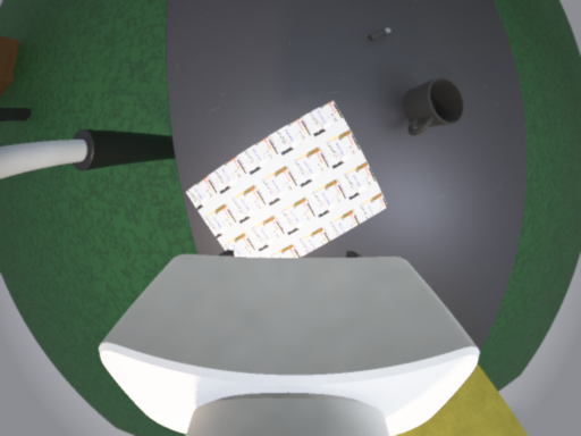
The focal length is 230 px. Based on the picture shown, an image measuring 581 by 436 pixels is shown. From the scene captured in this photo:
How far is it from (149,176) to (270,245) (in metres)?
1.016

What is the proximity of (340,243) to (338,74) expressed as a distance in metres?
0.299

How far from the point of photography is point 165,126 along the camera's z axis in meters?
0.990

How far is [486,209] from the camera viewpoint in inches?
15.59

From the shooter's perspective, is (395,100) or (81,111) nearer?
(395,100)

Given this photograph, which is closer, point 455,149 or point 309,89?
point 309,89

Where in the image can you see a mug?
(441,102)

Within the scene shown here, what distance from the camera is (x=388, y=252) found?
0.415 meters

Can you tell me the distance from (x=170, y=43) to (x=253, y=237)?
405mm

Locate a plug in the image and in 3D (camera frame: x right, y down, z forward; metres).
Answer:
(378, 34), at (0.155, -0.324, 0.290)

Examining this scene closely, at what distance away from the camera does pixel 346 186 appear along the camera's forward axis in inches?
14.90

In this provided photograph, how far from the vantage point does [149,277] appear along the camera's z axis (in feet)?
4.025

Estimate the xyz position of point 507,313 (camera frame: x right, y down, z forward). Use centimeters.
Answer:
(230.9, 101.9, 147.9)

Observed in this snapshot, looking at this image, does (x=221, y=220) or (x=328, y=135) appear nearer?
(x=328, y=135)

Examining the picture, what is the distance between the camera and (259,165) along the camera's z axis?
0.366m

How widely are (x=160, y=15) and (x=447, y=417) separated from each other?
7.403ft

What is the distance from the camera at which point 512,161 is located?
364 mm

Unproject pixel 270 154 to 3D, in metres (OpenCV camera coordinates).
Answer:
(-0.032, -0.103, 0.362)

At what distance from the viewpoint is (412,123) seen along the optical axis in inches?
12.82
